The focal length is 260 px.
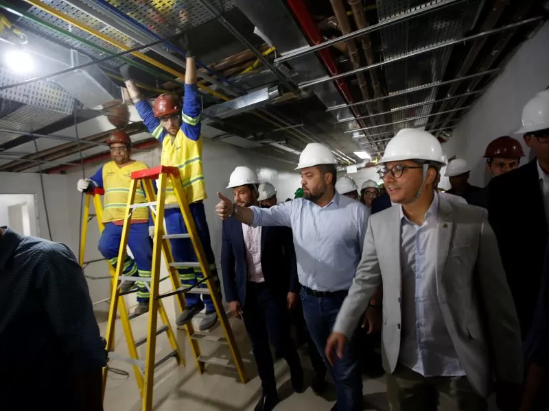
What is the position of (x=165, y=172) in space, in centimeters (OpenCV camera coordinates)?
(-88, -27, 206)

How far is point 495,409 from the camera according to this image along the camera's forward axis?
2022 millimetres

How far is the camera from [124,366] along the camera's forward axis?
3.14 meters

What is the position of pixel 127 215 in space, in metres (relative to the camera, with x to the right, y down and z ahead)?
(-1.21, 0.08, 2.11)

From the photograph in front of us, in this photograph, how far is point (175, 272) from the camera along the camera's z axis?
255cm

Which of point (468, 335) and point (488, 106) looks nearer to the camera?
point (468, 335)

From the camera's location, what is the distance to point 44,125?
2552mm

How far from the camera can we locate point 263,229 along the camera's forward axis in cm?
229

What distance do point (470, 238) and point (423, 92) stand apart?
2946 mm

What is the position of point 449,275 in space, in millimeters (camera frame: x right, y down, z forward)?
(748, 301, 1111)

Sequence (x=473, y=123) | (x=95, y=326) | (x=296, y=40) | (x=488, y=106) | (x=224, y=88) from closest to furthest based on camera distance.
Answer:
1. (x=95, y=326)
2. (x=296, y=40)
3. (x=224, y=88)
4. (x=488, y=106)
5. (x=473, y=123)

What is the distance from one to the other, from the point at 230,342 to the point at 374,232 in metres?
1.83

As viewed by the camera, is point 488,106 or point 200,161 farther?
point 488,106

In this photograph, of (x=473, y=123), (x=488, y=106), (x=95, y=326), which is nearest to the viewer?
(x=95, y=326)

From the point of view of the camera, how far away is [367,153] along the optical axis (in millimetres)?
7788

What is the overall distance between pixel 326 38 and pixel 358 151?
219 inches

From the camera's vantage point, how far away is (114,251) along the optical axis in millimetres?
2590

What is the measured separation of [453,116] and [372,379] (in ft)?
15.2

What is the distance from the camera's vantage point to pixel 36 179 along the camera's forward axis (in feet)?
13.6

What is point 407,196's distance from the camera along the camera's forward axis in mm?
1238

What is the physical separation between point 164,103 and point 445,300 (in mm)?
2414

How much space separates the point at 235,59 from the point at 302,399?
10.5ft

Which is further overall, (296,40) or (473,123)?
(473,123)
